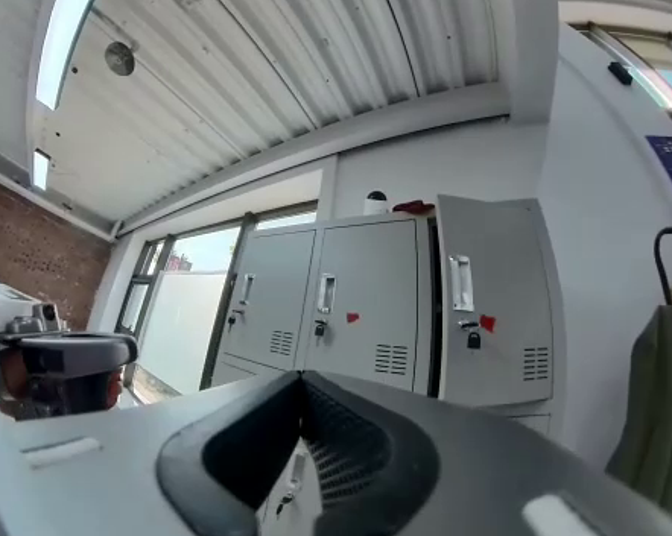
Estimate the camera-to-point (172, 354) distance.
About 2.06 meters
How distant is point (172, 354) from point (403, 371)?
About 2.60 meters
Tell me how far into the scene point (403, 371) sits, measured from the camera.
About 0.47 meters
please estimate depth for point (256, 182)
About 1.81 meters
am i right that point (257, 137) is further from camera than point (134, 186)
No
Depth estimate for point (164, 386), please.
About 1.95 meters
